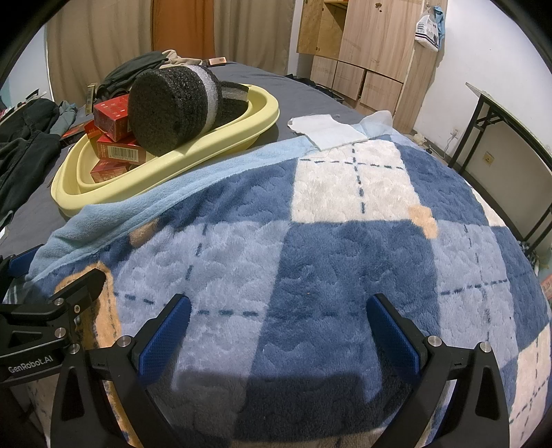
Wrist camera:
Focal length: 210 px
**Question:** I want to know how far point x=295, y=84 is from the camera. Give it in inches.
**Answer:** 14.0

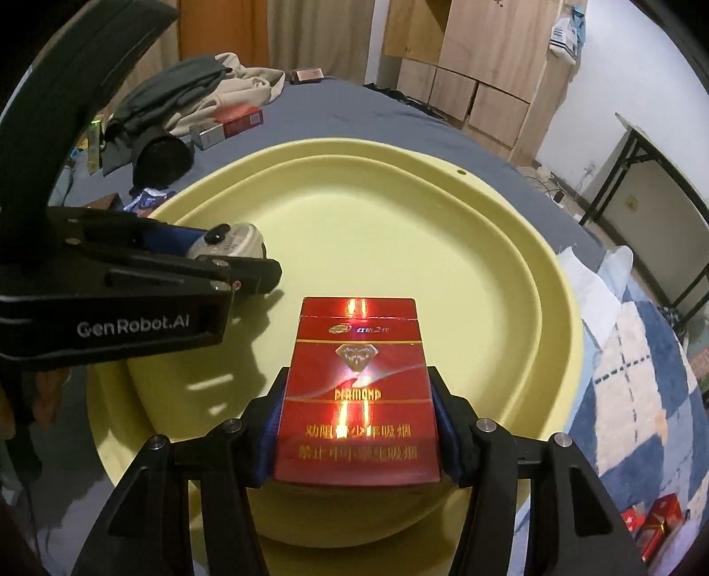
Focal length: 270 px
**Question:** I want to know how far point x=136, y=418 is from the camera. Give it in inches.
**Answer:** 3.8

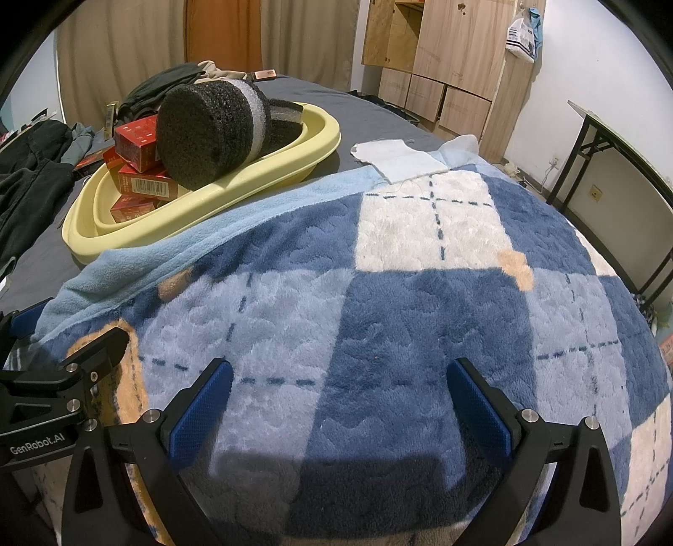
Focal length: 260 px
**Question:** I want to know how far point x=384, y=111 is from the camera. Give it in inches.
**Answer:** 13.3

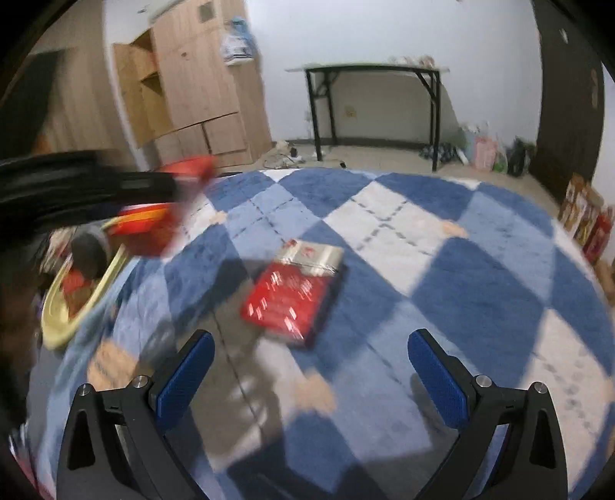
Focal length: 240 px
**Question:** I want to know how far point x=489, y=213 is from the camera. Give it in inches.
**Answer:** 9.7

